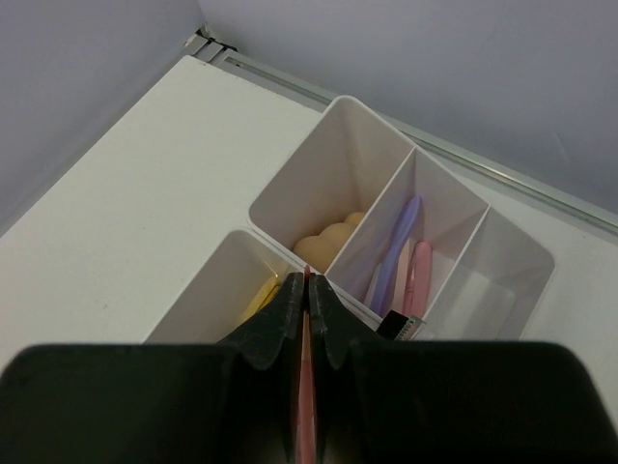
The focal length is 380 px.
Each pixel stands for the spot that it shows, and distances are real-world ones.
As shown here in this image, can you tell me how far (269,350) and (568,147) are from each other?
33.5 cm

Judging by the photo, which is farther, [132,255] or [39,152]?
[39,152]

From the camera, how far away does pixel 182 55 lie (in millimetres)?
490

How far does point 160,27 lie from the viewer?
45.9 cm

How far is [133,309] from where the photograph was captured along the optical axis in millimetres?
331

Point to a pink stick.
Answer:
[415, 275]

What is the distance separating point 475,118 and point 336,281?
237mm

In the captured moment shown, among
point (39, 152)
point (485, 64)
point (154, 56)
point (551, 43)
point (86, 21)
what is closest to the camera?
point (551, 43)

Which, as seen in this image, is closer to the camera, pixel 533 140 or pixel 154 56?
pixel 533 140

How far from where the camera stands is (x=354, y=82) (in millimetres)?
409

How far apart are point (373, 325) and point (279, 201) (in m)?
0.08

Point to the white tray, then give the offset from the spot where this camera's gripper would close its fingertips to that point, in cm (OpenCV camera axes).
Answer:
(338, 107), offset (1.9, -9.1, 6.8)

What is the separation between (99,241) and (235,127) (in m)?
0.18

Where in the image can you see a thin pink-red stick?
(306, 388)

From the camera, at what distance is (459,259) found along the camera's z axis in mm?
206

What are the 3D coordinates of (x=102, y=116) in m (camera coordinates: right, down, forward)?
(-0.245, -0.138, 0.456)

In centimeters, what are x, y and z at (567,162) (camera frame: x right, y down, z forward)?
(22.3, -5.7, 32.0)

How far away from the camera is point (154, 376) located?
32mm

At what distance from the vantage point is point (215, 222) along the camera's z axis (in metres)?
0.35

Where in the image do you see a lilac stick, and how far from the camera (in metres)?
(398, 247), 0.259 metres

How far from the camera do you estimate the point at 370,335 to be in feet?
0.28
